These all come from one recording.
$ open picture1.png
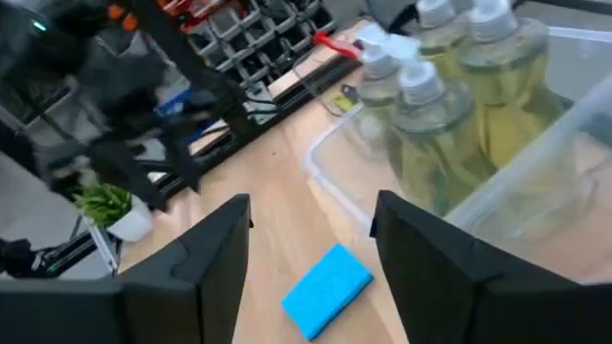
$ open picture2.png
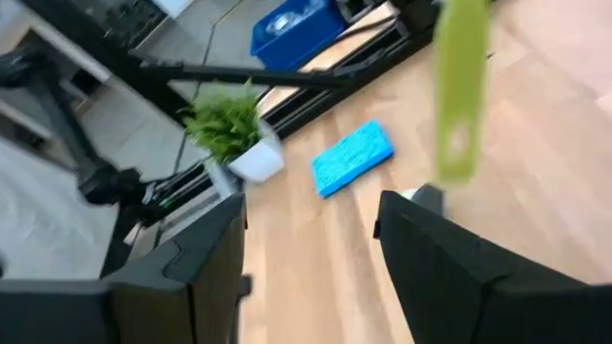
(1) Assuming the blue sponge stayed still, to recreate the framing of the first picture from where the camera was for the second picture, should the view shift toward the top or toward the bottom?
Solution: toward the top
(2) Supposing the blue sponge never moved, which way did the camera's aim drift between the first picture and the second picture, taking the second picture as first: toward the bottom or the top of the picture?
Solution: the top
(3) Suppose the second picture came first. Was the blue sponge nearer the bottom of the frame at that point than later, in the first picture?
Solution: no
